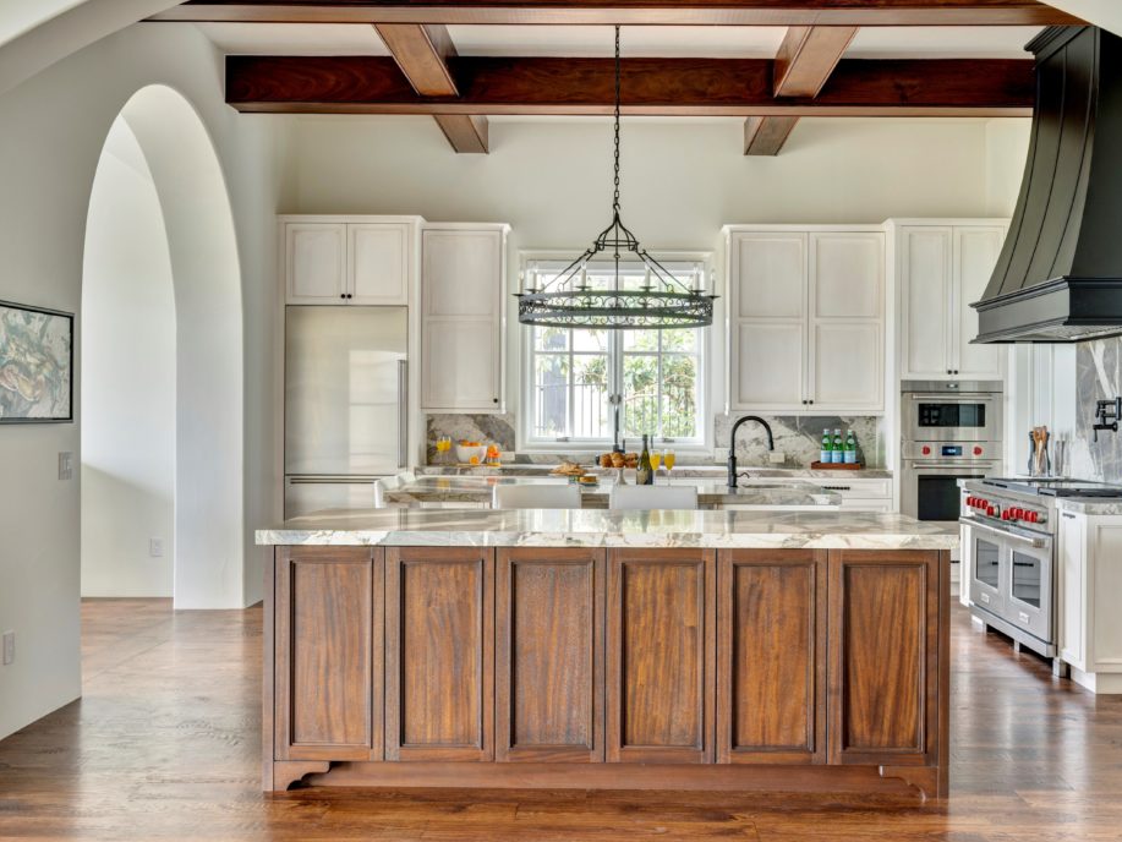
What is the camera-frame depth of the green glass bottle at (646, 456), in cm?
552.0
